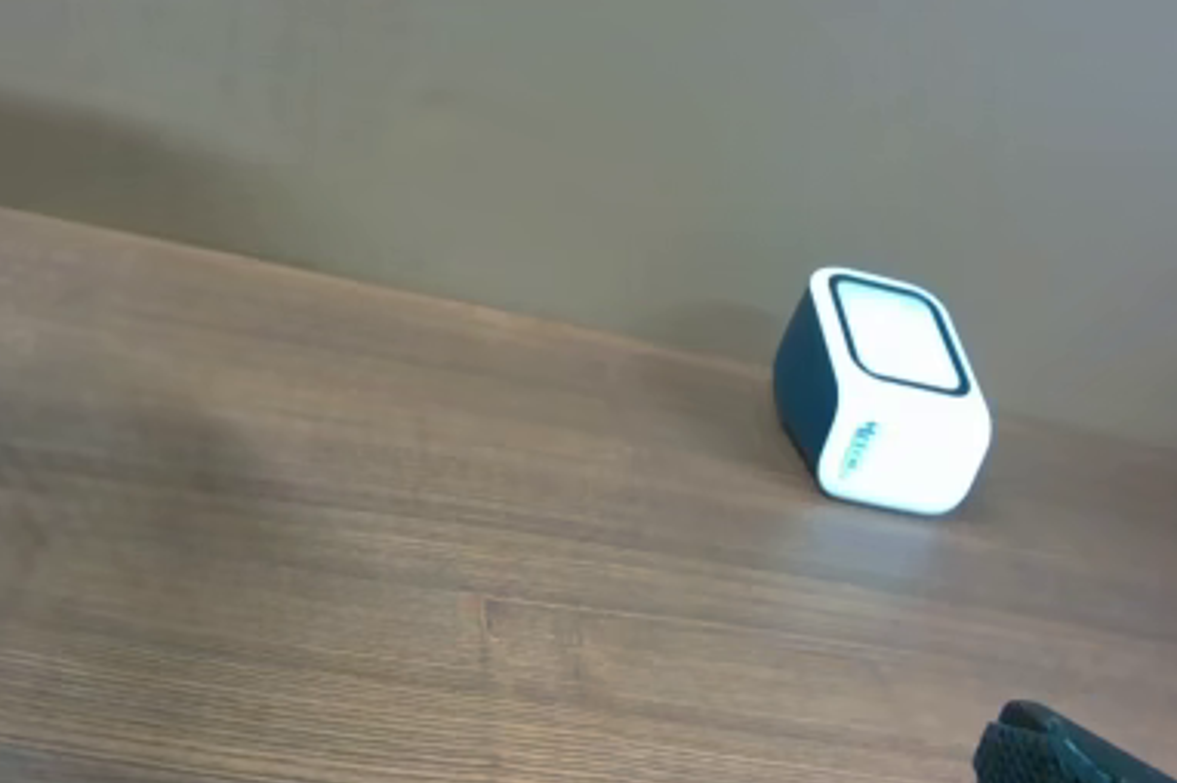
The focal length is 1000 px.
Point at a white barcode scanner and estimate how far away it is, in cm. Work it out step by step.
Pixel: (882, 411)
Edge pixels: (773, 368), (990, 416)
Apparent size = sqrt((990 - 773)^2 + (416 - 368)^2) = 222 px
Actual size: about 11.9 cm
Depth = focal length * actual size / apparent size = 1000 * 11.9 / 222 = 53.6 cm
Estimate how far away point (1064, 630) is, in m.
0.476
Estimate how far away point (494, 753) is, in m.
0.326
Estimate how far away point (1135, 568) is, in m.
0.547
